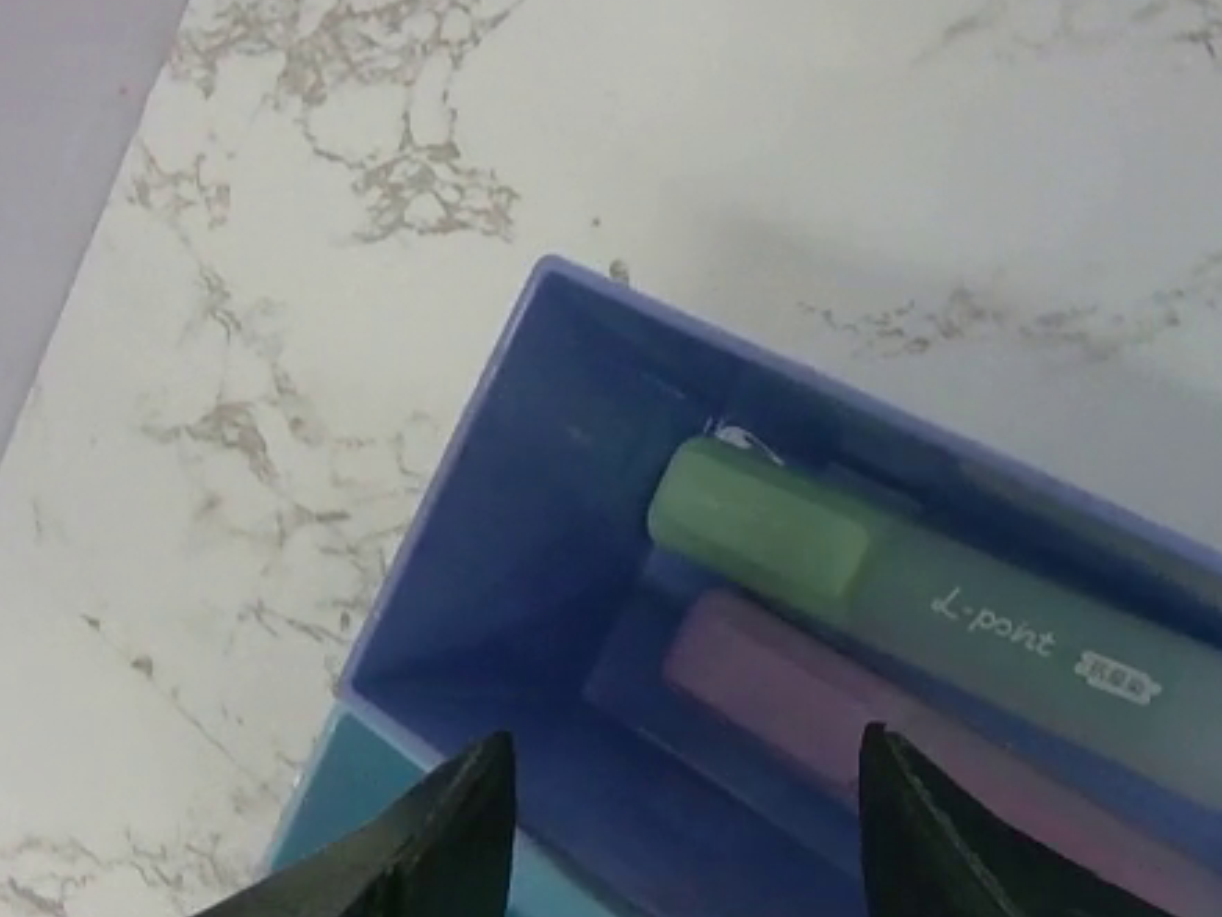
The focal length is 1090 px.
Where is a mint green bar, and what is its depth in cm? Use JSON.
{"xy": [1190, 716], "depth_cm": 16.9}
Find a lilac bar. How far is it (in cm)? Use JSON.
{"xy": [777, 682], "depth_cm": 19.4}
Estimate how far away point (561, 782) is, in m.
0.17
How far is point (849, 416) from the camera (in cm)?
15.2
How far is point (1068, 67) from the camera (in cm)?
19.6
